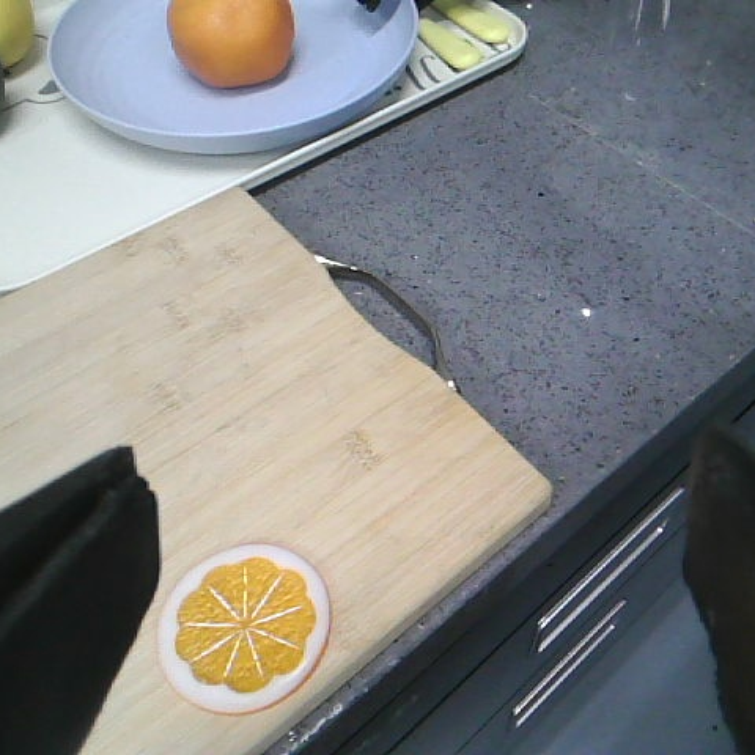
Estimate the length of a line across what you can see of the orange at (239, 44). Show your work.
True size ≈ 6.9 cm
Endpoints: (172, 44), (291, 44)
Size in the image = 291 − 172 = 119 px
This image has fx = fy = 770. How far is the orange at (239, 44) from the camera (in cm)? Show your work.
Depth = focal length × true size ÷ size in the image = 770 × 6.9 ÷ 119 = 44.6 cm
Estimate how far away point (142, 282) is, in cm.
37.1
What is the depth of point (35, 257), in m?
0.399
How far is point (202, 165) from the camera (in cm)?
44.5
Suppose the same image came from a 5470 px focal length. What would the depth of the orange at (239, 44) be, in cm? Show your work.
Depth = focal length × true size ÷ size in the image = 5470 × 6.9 ÷ 119 = 317.2 cm
